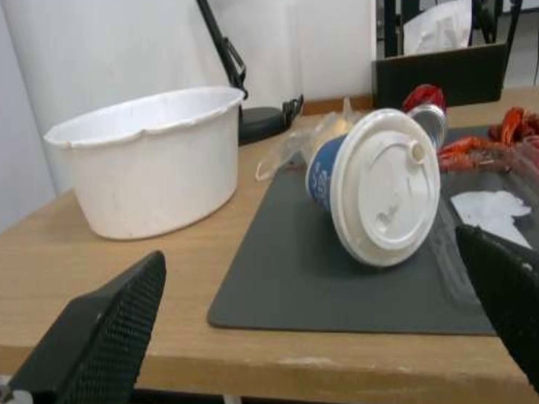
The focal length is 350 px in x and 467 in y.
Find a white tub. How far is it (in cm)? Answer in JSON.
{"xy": [153, 160], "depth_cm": 35.1}
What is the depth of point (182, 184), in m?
0.375
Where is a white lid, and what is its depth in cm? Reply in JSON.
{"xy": [386, 178], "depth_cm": 25.4}
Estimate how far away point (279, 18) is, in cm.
77.0
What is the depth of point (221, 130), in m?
0.390
